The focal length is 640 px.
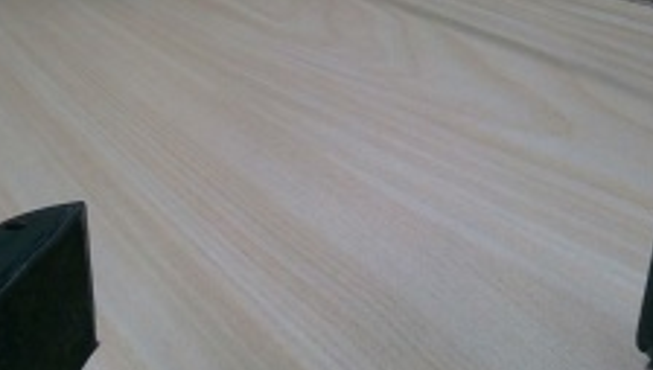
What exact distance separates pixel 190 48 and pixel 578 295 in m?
0.180

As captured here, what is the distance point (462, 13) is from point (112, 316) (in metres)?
0.164

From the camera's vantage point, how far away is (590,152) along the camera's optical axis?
181mm

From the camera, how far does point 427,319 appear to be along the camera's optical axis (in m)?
0.154

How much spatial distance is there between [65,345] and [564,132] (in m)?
0.153

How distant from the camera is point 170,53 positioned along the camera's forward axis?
0.261 m

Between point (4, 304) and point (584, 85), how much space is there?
182 millimetres

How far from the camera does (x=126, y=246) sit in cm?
18.9

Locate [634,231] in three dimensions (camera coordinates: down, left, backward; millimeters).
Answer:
(12, -76, -160)

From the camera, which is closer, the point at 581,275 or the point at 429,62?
the point at 581,275

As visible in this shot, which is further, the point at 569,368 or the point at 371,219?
the point at 371,219

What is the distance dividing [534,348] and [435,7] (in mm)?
148

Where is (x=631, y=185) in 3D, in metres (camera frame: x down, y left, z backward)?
(0.000, -0.080, -0.170)

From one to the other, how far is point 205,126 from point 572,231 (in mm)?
125

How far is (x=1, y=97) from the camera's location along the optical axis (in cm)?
26.2

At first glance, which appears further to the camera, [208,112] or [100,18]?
[100,18]

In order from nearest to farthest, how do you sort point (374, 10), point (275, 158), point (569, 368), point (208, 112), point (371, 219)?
point (569, 368) → point (371, 219) → point (275, 158) → point (208, 112) → point (374, 10)

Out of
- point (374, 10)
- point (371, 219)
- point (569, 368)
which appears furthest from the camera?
point (374, 10)

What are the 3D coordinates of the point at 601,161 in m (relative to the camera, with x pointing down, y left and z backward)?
(-0.006, -0.076, -0.178)

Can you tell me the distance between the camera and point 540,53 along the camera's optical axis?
0.707ft

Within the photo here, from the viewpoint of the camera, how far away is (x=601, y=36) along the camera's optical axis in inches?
8.50

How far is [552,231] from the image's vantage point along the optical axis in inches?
6.49

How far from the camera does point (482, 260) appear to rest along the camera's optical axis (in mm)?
163
